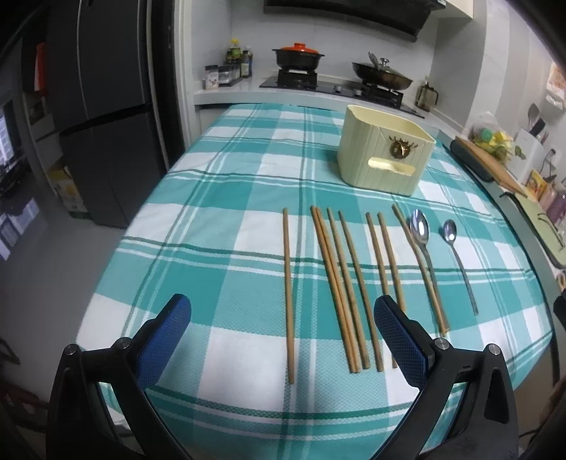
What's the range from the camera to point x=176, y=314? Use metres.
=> about 0.092 meters
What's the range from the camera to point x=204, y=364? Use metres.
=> about 0.166 meters
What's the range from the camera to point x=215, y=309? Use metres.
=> about 0.207 meters
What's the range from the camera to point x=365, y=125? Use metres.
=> about 0.291 meters
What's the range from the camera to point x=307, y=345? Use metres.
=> about 0.189 meters
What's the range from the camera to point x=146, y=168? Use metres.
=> about 0.857 meters
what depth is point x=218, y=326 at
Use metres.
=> about 0.195 meters
